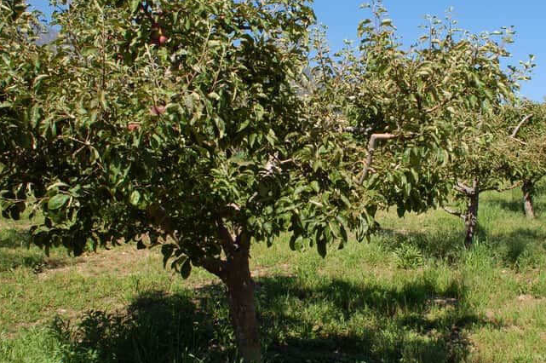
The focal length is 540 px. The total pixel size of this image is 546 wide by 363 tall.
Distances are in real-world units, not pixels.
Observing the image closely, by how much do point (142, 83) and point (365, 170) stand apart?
62.3 inches

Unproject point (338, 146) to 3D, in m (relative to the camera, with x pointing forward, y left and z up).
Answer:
(3.89, -0.47, 0.25)

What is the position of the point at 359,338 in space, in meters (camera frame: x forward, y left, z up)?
(6.50, -1.04, -1.89)

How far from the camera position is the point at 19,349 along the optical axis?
564cm

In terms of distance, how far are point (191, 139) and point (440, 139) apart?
5.36 ft

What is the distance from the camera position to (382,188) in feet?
12.9

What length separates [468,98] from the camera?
3898mm

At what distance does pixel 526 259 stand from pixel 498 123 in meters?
2.67

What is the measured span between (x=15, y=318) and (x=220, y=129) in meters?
5.50

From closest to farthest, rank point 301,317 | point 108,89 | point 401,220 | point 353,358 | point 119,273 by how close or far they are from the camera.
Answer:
point 108,89 → point 353,358 → point 301,317 → point 119,273 → point 401,220

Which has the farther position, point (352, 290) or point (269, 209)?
point (352, 290)

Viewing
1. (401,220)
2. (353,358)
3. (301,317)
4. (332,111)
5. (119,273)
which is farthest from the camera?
(401,220)

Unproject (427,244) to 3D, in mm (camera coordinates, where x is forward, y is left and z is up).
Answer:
(10914, -3161, -1284)

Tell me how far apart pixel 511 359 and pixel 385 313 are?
76.2 inches

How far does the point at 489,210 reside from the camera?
15008 mm

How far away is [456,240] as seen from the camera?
36.5 feet

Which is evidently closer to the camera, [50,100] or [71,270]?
[50,100]

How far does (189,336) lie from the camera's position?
6.08 m

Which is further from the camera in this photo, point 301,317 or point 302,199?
point 301,317

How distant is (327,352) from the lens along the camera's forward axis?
622 cm

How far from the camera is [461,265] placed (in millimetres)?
9321

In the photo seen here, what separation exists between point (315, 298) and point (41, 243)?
4.59 metres

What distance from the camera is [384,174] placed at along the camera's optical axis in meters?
3.78
